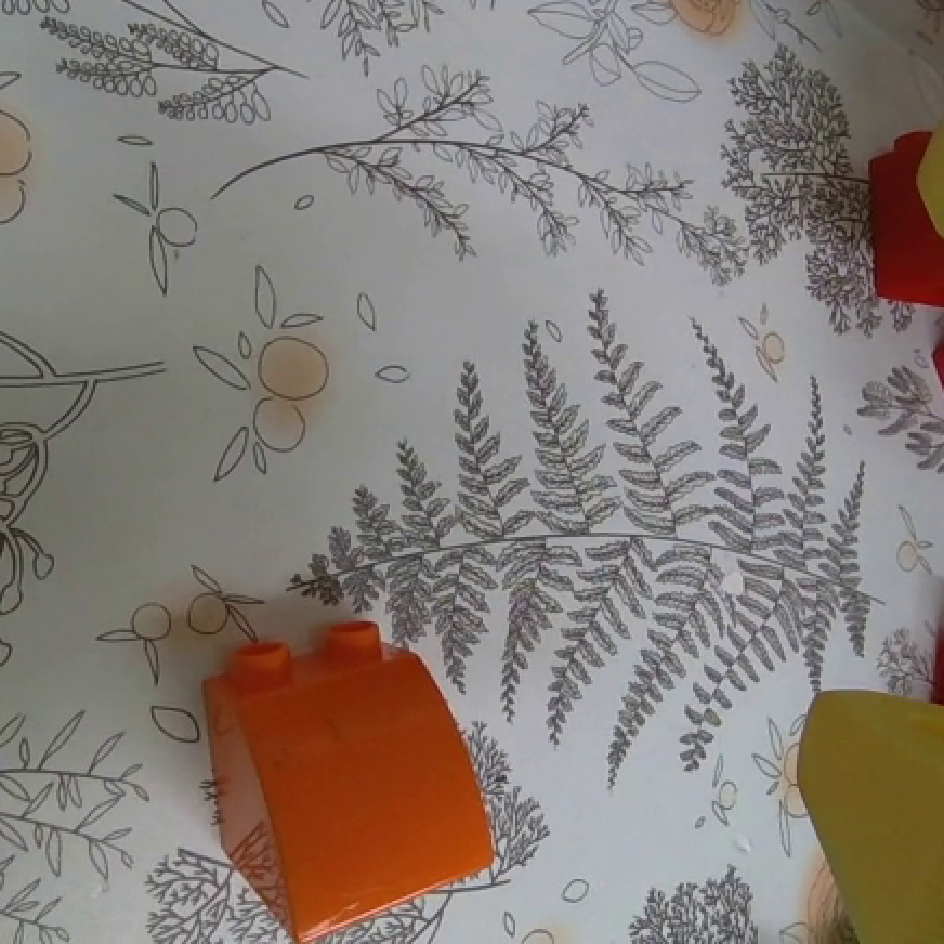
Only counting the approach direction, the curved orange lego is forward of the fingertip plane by 0.6 inches.
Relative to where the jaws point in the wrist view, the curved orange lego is 0.9 inches down.
